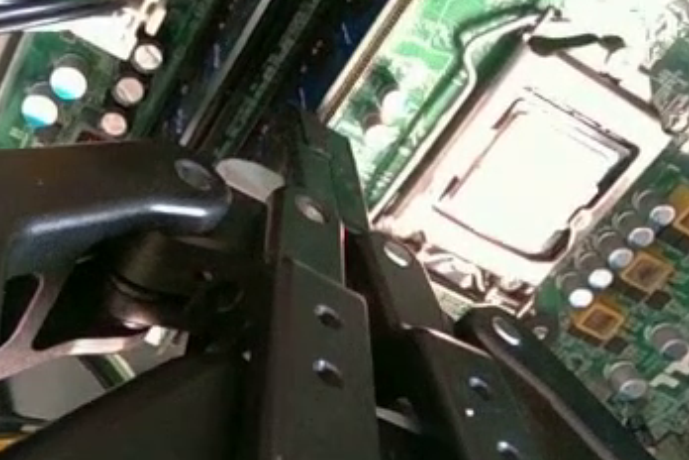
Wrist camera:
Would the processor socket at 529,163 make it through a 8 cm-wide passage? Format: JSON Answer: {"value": true}
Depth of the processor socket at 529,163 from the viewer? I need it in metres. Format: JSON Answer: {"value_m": 0.186}
